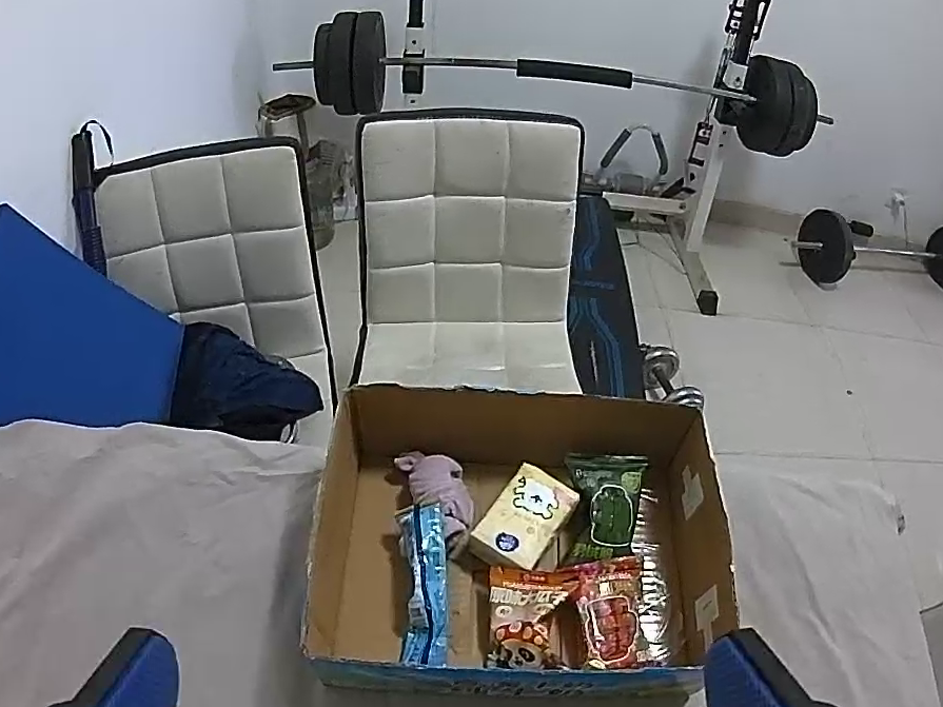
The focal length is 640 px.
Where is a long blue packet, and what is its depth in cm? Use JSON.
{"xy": [429, 587], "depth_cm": 57.3}
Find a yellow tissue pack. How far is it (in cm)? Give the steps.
Position in the image: (526, 518)
Edges: (491, 565), (558, 480)
Span in pixels = √((558 − 491)² + (565 − 480)²) = 108 px
True span ≈ 10.8 cm
Depth = focal length × true span / span in pixels = 640 × 10.8 / 108 = 64.0 cm
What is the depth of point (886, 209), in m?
2.205
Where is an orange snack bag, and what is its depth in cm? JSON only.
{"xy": [524, 613], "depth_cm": 56.2}
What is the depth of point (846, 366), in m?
1.911
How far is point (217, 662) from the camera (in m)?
0.549
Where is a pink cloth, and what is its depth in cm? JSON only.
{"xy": [439, 489], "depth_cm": 64.8}
